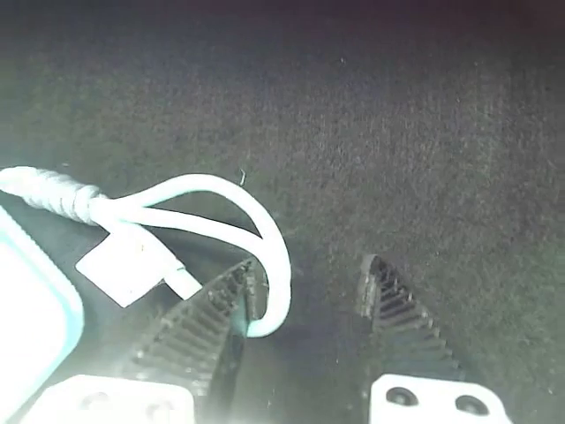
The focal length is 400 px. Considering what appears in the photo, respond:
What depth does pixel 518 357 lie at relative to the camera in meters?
0.179

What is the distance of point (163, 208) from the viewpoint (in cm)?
18.9

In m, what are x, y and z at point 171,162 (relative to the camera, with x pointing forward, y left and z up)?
(0.193, 0.051, 0.021)

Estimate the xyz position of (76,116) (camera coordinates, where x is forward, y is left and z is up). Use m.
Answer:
(0.197, 0.099, 0.044)

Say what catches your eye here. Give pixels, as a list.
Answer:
- small white tag [128, 266]

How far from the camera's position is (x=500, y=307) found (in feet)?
0.592

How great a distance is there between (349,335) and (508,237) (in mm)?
85

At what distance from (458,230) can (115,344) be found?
16.5cm

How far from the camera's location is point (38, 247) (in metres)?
0.189

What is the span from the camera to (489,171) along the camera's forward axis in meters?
0.185

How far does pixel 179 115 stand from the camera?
7.66 inches

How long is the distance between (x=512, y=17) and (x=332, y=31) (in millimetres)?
85

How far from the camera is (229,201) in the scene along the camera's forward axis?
0.188 m

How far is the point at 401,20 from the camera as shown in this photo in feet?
0.634
